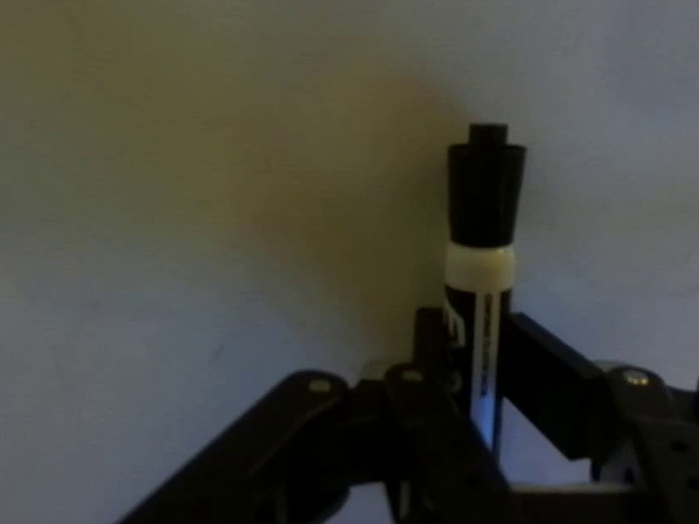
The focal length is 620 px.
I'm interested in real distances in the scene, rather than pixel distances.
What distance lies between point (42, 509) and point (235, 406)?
0.262ft

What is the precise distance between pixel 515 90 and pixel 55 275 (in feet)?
0.45

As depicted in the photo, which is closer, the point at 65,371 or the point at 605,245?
the point at 605,245

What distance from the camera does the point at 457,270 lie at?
0.14m

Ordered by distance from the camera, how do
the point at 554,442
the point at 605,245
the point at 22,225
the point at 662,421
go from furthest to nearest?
the point at 22,225 → the point at 605,245 → the point at 554,442 → the point at 662,421

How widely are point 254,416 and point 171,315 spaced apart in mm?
80

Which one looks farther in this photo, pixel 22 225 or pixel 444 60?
pixel 22 225

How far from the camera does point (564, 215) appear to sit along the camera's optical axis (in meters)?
0.16

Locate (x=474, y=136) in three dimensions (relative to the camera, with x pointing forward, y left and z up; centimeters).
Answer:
(13.7, -2.8, 2.8)

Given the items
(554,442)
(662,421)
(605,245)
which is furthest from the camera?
(605,245)

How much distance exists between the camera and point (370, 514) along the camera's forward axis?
0.19 m

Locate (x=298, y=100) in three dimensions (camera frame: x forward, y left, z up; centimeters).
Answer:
(15.8, 1.3, 4.2)

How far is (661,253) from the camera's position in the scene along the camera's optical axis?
0.514ft

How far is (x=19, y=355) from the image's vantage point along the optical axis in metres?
0.19

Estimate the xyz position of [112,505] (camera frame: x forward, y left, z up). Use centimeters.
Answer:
(20.3, 7.7, -7.9)

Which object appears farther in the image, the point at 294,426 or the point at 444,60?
the point at 444,60

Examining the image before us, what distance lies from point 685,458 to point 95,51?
0.523 ft

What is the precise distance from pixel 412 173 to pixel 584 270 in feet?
0.17

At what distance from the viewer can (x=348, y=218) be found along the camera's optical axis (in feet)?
0.54

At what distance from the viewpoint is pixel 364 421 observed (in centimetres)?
11.7

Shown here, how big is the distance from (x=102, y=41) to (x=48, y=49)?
1.5cm

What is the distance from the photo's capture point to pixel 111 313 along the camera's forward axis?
0.18m

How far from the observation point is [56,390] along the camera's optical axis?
0.19 m
